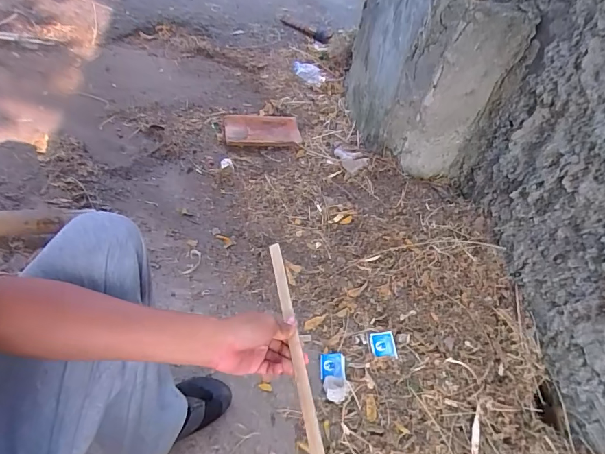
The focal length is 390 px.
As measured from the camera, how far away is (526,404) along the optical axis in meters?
0.908

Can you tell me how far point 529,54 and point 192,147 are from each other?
3.609 feet

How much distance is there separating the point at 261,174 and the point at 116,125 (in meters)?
0.588

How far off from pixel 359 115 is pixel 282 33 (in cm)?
85.0

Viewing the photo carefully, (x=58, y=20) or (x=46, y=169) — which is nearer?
(x=46, y=169)

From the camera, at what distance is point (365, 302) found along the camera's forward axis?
1.045 metres

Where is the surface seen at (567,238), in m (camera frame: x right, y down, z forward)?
(0.649, 0.028, 0.955)

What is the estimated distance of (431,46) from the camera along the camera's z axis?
112.5 cm

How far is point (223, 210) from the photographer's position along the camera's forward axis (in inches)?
48.80

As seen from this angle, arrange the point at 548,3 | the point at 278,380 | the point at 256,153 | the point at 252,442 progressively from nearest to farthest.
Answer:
the point at 252,442 → the point at 278,380 → the point at 548,3 → the point at 256,153

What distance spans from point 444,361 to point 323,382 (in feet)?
0.969

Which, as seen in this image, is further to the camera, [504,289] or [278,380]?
[504,289]

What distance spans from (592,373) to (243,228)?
946mm

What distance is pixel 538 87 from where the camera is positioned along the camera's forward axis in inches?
40.89

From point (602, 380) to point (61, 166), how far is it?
155.0 cm

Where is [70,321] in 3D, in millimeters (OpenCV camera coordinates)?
(-249, 102, 420)

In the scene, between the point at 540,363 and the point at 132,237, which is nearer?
the point at 132,237

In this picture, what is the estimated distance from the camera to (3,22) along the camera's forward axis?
68.54 inches

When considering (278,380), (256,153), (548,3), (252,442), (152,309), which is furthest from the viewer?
(256,153)

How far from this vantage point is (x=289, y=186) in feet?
4.328

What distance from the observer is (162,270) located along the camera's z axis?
1.032m

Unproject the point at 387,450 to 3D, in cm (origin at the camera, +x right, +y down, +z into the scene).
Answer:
(17.4, 45.7, 79.9)

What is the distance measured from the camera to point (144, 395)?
0.633 meters
